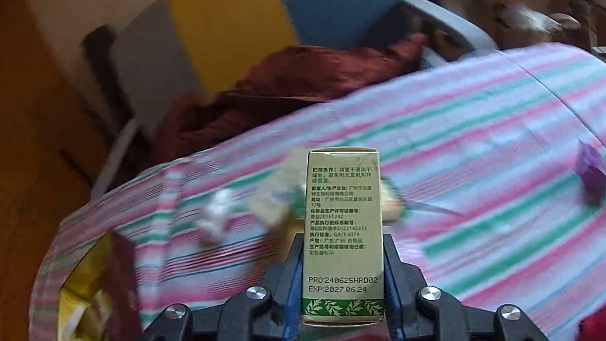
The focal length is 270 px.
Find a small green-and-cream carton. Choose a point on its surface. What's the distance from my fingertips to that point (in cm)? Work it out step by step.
Where the fingertips would meet: pixel (344, 244), depth ≈ 12.9 cm
Small green-and-cream carton: pixel (343, 236), depth ≈ 10.2 cm
Forward = object depth - fingertip depth = 10.2 - 12.9 = -2.7 cm
Right of the fingertips ≈ -0.1 cm
Down from the fingertips ≈ -1.1 cm
Total distance = √(forward² + right² + down²) = √((-2.7)² + (-0.1)² + (-1.1)²) = 2.9 cm
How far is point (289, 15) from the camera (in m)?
0.773
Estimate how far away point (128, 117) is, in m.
0.941
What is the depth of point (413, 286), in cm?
8.3
